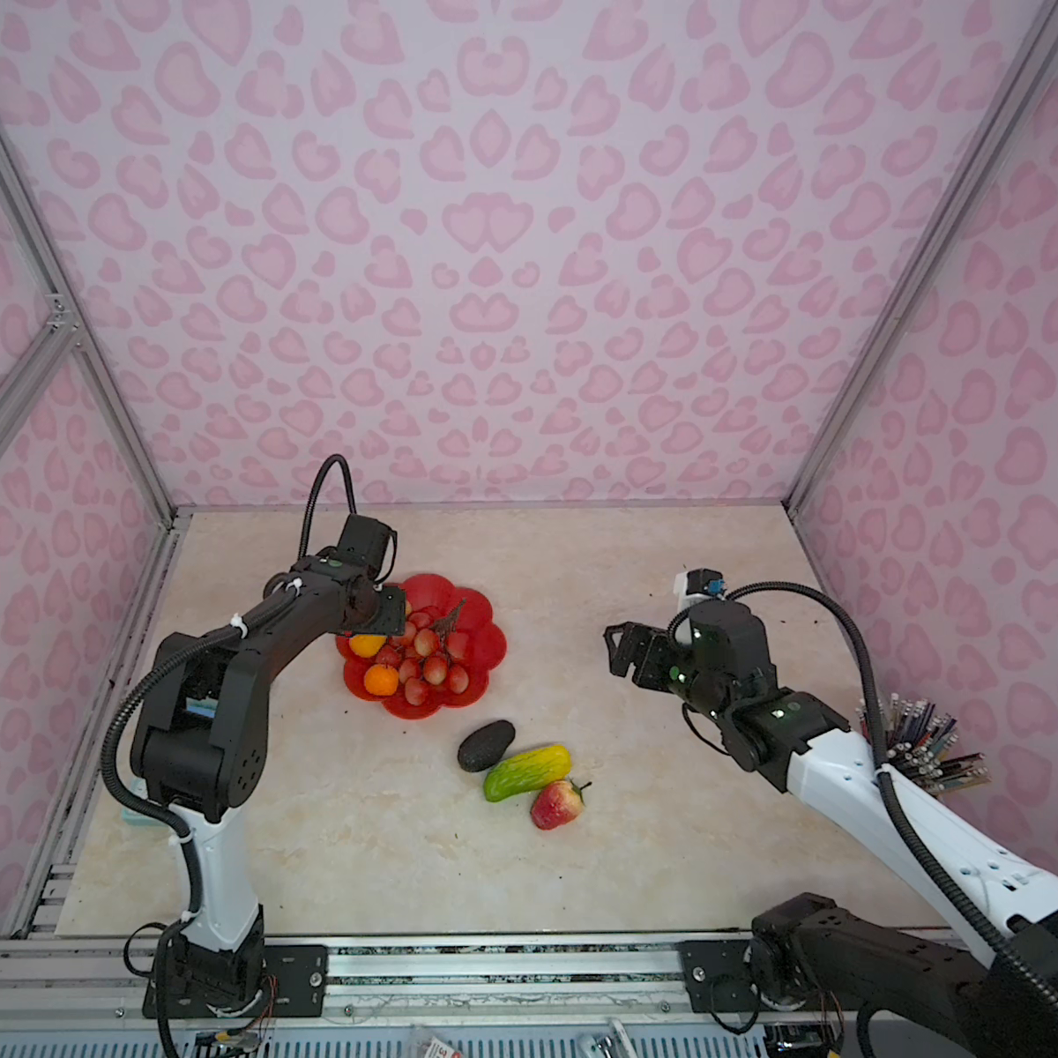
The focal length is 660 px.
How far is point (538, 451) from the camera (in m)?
1.18
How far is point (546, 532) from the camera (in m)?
1.20
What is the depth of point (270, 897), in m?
0.81
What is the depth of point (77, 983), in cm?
76.5
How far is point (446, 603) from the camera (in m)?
1.06
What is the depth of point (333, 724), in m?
0.96
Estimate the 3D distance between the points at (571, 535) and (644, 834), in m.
0.53
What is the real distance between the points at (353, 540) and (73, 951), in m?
0.59
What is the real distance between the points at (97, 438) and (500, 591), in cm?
70.1
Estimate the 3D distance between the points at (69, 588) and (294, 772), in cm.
44.1
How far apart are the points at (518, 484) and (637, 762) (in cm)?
53.9
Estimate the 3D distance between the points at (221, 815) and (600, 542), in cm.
83.0
